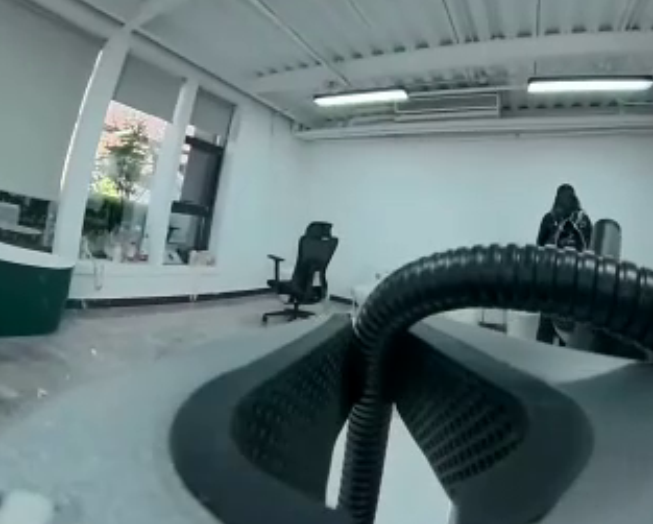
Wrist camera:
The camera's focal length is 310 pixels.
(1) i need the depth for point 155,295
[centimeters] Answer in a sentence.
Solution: The camera sees point 155,295 at a depth of 339.7 centimeters.
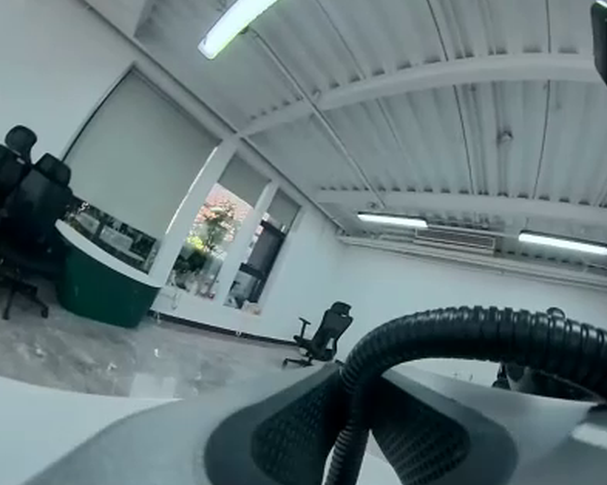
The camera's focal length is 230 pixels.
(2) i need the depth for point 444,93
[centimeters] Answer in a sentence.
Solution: The camera sees point 444,93 at a depth of 148.2 centimeters.
